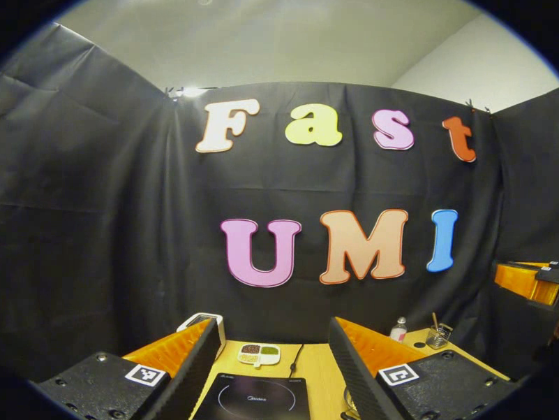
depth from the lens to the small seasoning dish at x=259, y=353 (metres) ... 0.663
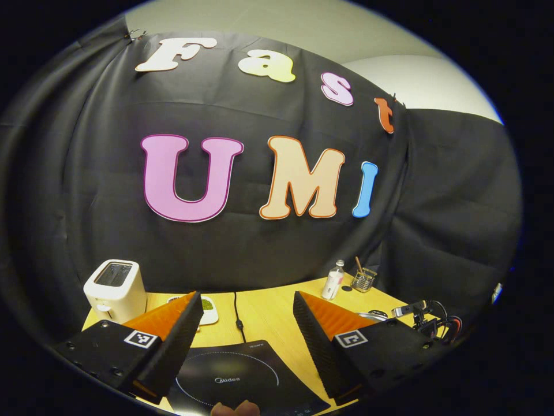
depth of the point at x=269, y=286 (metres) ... 0.669
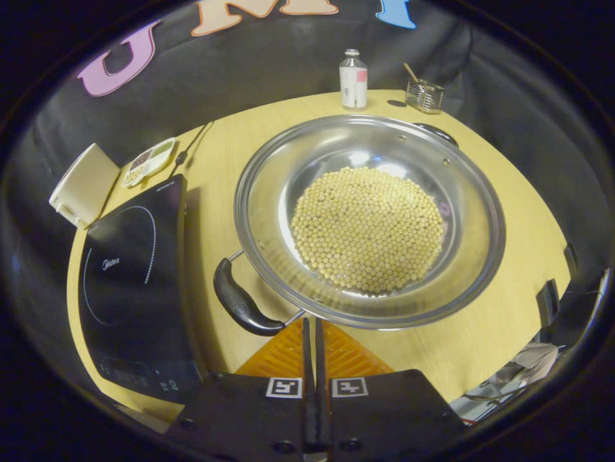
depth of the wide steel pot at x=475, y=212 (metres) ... 0.183
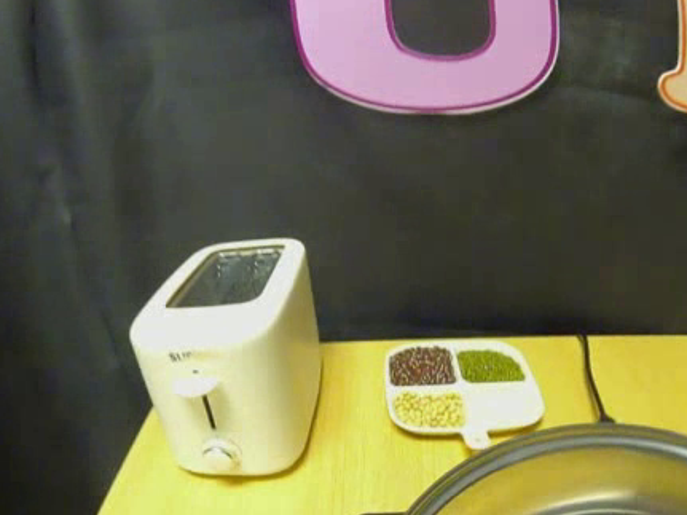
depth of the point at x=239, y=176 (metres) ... 0.558
